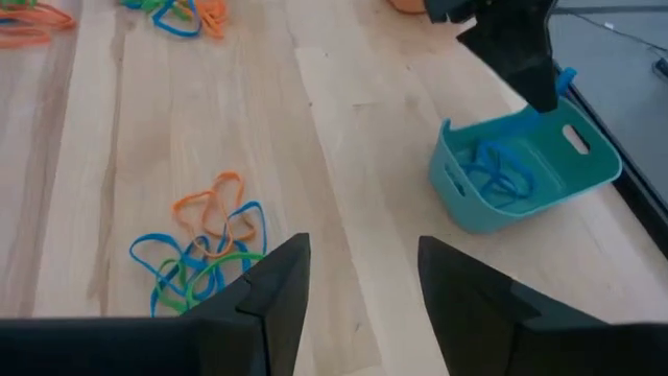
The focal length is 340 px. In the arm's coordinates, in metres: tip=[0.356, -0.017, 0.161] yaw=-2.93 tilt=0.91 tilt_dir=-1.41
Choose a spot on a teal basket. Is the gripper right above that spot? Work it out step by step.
Teal basket: at (567, 170)
Going straight down, the gripper lands at: (334, 330)
Gap right in the image ≈ 0.232 m
Gap up in the image ≈ 0.151 m
Image right, in the arm's axes = (cos(yaw), sin(yaw)) = (cos(-2.93), sin(-2.93)) = (-0.978, -0.210)
Image up, in the arm's axes = (-sin(yaw), cos(yaw)) = (0.210, -0.978)
Move = gap right · image right + gap up · image up = 0.232 · (-0.978, -0.210) + 0.151 · (0.210, -0.978) = (-0.195, -0.196) m
New position = tip + move = (0.356, -0.017) + (-0.195, -0.196) = (0.161, -0.213) m
Length of the move = √((-0.195)² + (-0.196)²) = 0.276 m
Lined up (within 0.02 m)? 0.276 ≥ 0.02, so no
